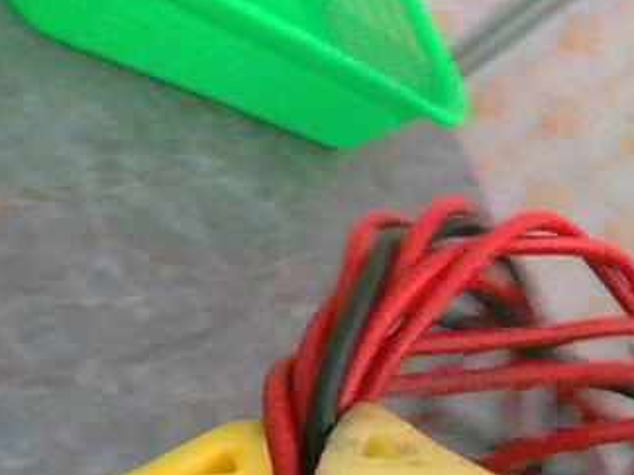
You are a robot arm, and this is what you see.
Operator: Of the spot at <362, 0> and the spot at <52, 348>, which lies nearer to the camera? Use a full sentence.
Robot: Of the spot at <362, 0> and the spot at <52, 348>, the shallower in depth is the spot at <52, 348>.
Operator: How far is it from the spot at <523, 103> over to the spot at <362, 0>? Use mm. Use a full sentence.
Robot: The spot at <362, 0> lies at a distance from the spot at <523, 103> of about 285 millimetres.
Operator: the depth at the spot at <523, 103>? Use mm. Use a full sentence.
Robot: The photo places the spot at <523, 103> at a depth of 868 millimetres.
Operator: delta depth the spot at <587, 118> vs the spot at <254, 248>? Use mm. Use a full sentence.
Robot: The extra depth of the spot at <587, 118> over the spot at <254, 248> is 350 millimetres.
Operator: The spot at <211, 391> — depth? Use mm. Use a full sentence.
Robot: The camera sees the spot at <211, 391> at a depth of 380 millimetres.
Operator: Camera-to-spot at <493, 171> range? Use mm. Use a full sentence.
Robot: The distance between the camera and the spot at <493, 171> comes out to 879 millimetres.
Operator: How far are the spot at <587, 118> and the spot at <493, 171> from each other? Use mm. Use a full sentence.
Robot: The spot at <493, 171> lies at a distance from the spot at <587, 118> of about 119 millimetres.
